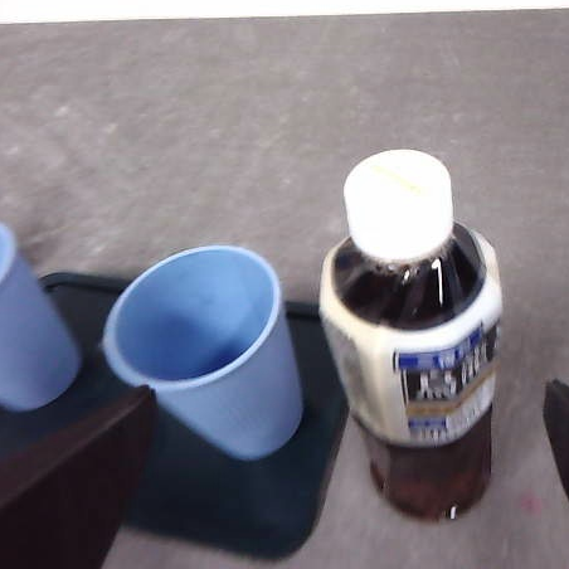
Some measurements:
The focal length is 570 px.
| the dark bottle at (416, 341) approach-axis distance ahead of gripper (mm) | 47 |
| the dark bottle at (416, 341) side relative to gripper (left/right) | right |
